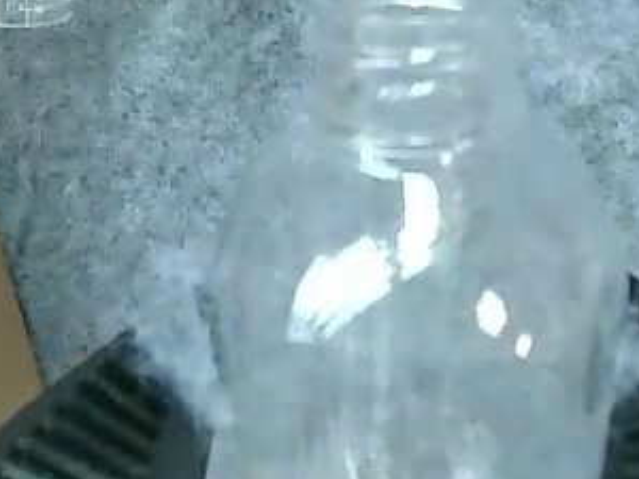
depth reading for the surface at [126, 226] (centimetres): 20.5
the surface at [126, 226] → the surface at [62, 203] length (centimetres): 1.5
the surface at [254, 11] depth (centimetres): 18.5
